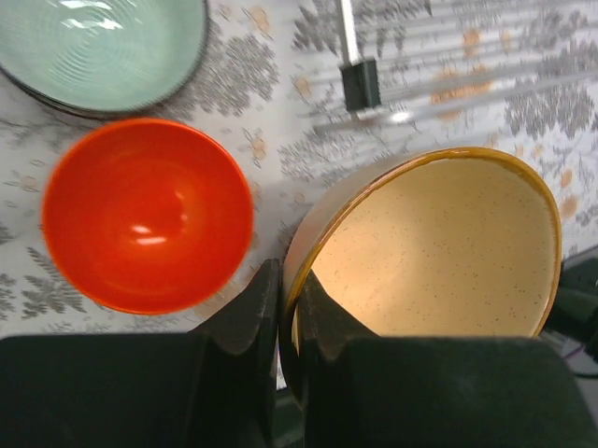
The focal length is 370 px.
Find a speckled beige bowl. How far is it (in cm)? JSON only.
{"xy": [434, 243], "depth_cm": 17.6}
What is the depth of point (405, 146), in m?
0.347
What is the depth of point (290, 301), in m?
0.113
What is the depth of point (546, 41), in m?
0.381
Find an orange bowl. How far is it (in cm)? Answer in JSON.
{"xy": [148, 217], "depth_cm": 23.0}
